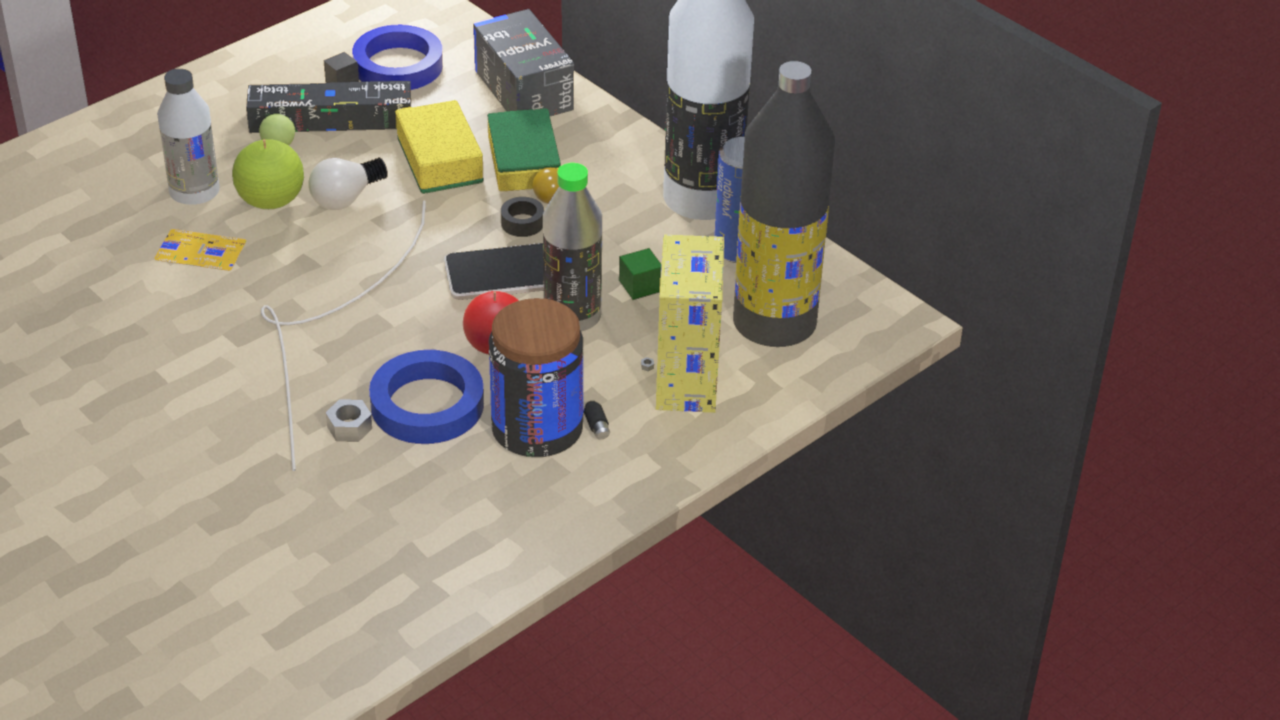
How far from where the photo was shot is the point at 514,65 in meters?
2.51

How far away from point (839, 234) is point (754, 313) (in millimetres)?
590

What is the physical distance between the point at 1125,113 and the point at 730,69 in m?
0.43

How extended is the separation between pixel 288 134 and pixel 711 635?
1.09 m

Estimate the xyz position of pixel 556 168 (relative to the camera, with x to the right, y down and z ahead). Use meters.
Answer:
(-0.092, -0.212, 2.432)

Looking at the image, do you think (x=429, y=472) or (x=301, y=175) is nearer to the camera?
(x=429, y=472)

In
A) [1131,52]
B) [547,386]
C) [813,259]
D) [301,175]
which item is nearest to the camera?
[547,386]

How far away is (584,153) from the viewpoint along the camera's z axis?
2.50m

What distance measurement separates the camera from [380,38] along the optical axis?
103.53 inches

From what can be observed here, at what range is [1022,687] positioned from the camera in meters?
2.94

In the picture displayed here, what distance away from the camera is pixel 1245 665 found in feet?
10.40

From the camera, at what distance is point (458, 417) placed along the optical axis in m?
2.13

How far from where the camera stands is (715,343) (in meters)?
2.12

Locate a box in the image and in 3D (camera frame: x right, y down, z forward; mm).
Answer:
(689,323), at (47, -35, 2104)

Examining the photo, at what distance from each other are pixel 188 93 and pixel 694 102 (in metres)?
0.54

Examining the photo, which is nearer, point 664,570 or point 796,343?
point 796,343

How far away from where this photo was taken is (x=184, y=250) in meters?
2.35

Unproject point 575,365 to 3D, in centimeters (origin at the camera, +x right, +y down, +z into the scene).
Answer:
(-6.1, 0.5, 206.8)
